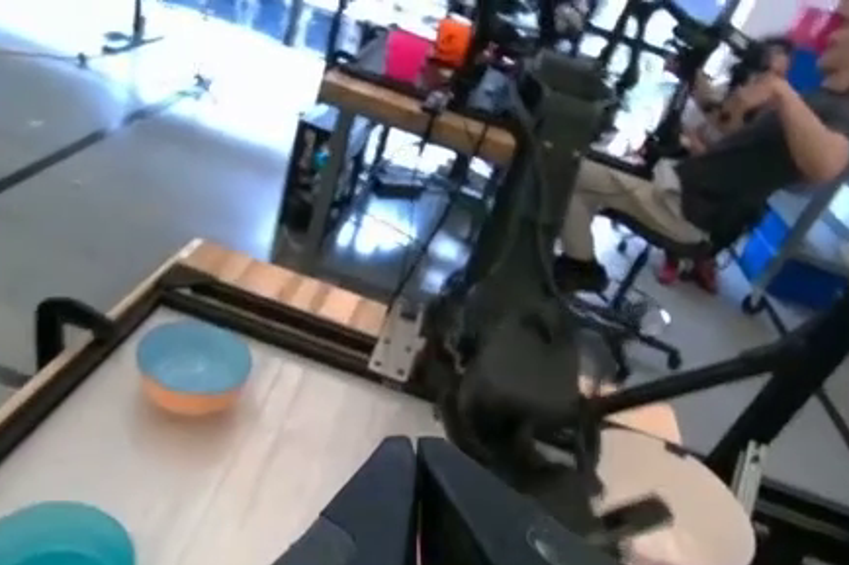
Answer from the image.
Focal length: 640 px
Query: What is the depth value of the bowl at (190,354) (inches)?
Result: ~28.1 inches
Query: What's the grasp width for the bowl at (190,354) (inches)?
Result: ~4.6 inches
